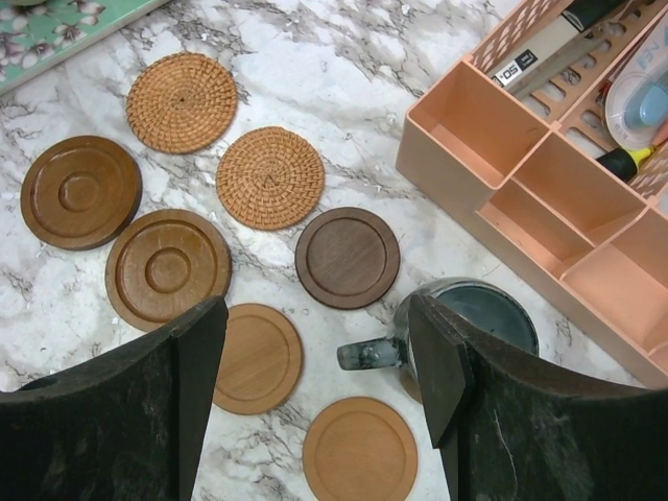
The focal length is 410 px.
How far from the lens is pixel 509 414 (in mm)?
68

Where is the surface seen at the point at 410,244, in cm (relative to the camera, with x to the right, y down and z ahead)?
(6.5, -0.7, 35.9)

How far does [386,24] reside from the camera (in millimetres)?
407

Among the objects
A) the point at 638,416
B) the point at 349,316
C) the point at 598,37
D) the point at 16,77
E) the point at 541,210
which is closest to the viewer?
the point at 638,416

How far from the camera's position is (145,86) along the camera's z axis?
39.8cm

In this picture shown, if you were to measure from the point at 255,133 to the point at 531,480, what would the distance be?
0.37 meters

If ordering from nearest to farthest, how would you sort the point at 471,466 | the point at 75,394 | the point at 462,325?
the point at 75,394
the point at 471,466
the point at 462,325

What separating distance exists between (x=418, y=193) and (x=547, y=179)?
4.12 inches

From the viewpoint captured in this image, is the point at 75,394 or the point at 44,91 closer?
the point at 75,394

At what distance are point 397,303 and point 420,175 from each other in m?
0.11

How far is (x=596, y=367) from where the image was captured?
33.1 centimetres

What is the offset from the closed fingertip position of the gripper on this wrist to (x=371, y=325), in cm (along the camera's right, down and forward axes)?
(3.6, 4.3, 19.7)

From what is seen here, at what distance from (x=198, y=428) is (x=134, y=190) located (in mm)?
310

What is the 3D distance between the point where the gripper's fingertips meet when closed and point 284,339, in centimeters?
20.2

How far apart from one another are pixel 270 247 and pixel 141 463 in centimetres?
28.7

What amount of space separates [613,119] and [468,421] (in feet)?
1.21

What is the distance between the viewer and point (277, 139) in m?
0.38

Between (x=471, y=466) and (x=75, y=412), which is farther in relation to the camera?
(x=471, y=466)

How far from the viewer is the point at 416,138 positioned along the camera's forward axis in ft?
0.99

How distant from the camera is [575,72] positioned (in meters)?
0.38

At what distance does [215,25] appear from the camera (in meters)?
0.41

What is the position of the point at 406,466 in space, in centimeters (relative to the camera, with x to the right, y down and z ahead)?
(5.5, 16.6, 31.7)

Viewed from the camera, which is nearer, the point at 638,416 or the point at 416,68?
the point at 638,416

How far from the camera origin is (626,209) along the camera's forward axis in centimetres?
28.4

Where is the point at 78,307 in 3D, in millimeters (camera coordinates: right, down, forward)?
(-227, 49, 360)

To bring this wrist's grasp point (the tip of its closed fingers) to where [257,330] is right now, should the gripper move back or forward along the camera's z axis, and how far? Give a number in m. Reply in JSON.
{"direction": "forward", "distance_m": 0.194}

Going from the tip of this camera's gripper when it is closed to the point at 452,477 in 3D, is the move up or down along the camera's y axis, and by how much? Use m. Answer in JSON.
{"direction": "down", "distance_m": 0.037}
